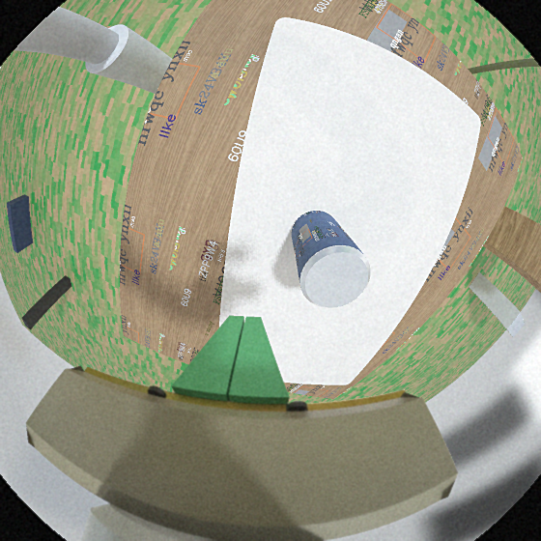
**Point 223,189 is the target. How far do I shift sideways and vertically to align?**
left 0.052 metres, then up 0.053 metres

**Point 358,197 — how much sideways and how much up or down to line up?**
right 0.127 metres, then up 0.047 metres

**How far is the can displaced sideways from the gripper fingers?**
right 0.057 metres

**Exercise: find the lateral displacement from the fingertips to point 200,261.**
left 0.099 metres

